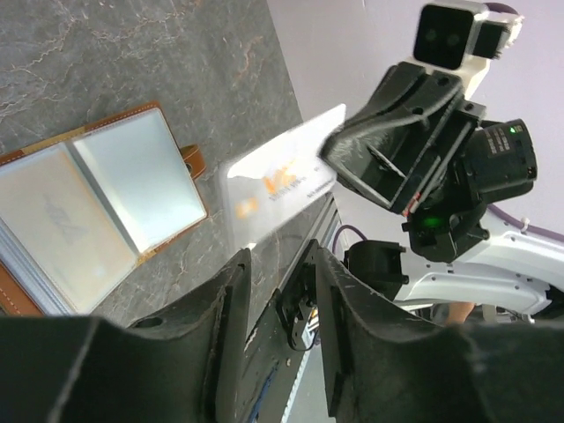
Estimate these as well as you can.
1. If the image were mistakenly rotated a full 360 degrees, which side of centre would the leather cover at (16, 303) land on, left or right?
left
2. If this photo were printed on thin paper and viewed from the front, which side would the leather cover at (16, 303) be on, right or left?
left
